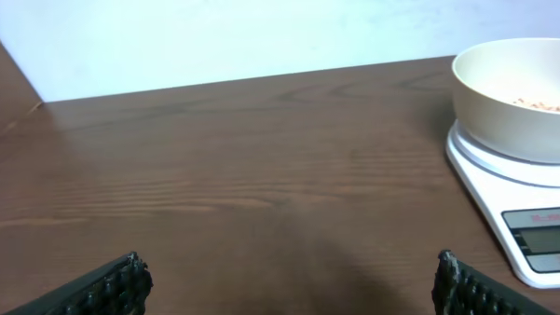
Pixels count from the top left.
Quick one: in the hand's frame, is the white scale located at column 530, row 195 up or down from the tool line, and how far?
The gripper should go 7 cm down.
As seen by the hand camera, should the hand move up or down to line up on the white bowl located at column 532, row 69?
I'd say up.
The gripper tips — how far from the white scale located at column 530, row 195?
The gap is 27 cm.
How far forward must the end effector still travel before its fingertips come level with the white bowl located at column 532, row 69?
Estimated 28 cm.
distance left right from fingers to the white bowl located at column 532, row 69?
About 27 cm right, I think.
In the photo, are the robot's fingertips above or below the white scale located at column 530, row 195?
In the photo, the robot's fingertips are below the white scale located at column 530, row 195.
